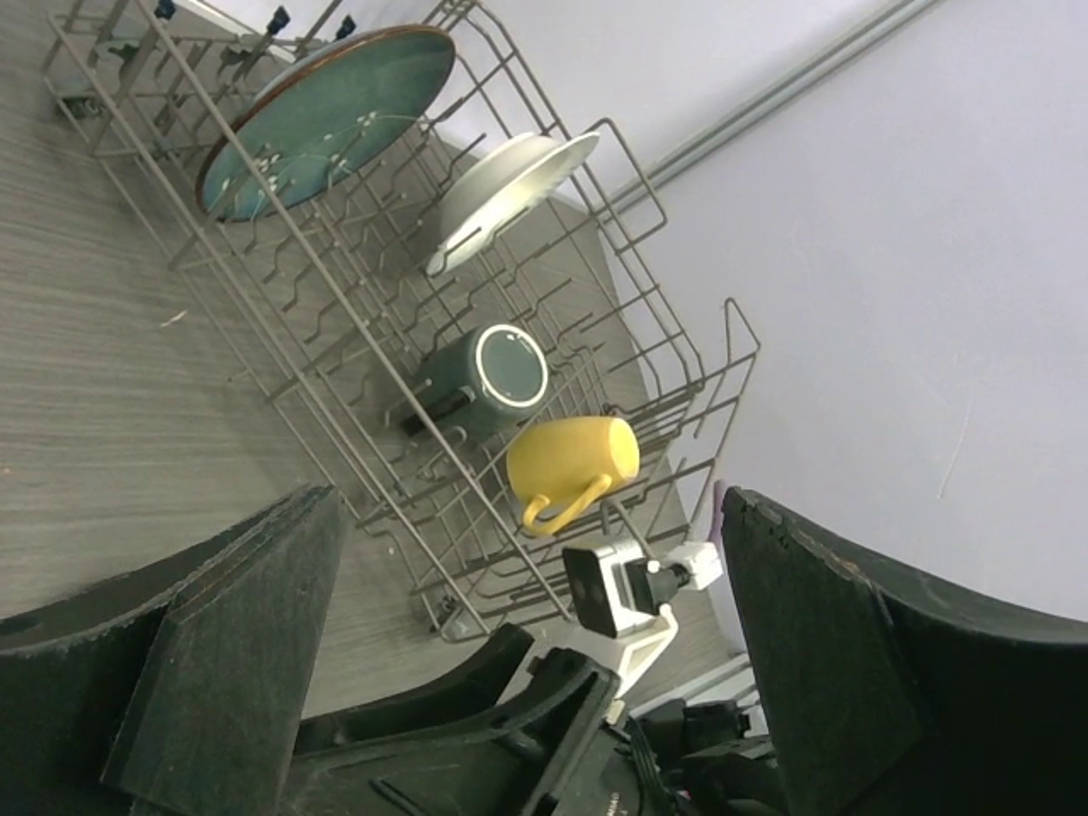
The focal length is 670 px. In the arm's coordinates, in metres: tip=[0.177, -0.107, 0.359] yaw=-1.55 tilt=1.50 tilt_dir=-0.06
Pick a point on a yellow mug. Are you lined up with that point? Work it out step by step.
Yellow mug: pixel (565, 463)
Spot straight below the gripper: (51, 700)
Error right in the image ≈ 0.291 m
Error up in the image ≈ 0.218 m
Image right, in the arm's axes = (cos(yaw), sin(yaw)) = (cos(-1.55), sin(-1.55)) = (0.021, -1.000)
Image up, in the arm's axes = (-sin(yaw), cos(yaw)) = (1.000, 0.021)
Move = error right * image right + error up * image up = 0.291 * (0.021, -1.000) + 0.218 * (1.000, 0.021) = (0.224, -0.286) m
Goal = tip + move = (0.177, -0.107) + (0.224, -0.286) = (0.401, -0.393) m
Distance to move = sqrt(0.224^2 + (-0.286)^2) = 0.363 m
Lined up (within 0.02 m)? 0.363 >= 0.02, so no
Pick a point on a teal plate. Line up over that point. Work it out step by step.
Teal plate: pixel (345, 101)
Spot straight below the gripper: (51, 700)
Error right in the image ≈ 0.009 m
Error up in the image ≈ 0.390 m
Image right, in the arm's axes = (cos(yaw), sin(yaw)) = (cos(-1.55), sin(-1.55)) = (0.021, -1.000)
Image up, in the arm's axes = (-sin(yaw), cos(yaw)) = (1.000, 0.021)
Move = error right * image right + error up * image up = 0.009 * (0.021, -1.000) + 0.390 * (1.000, 0.021) = (0.390, -0.001) m
Goal = tip + move = (0.177, -0.107) + (0.390, -0.001) = (0.567, -0.108) m
Distance to move = sqrt(0.390^2 + (-0.001)^2) = 0.390 m
Lined up to begin with (within 0.02 m)? 0.390 >= 0.02, so no
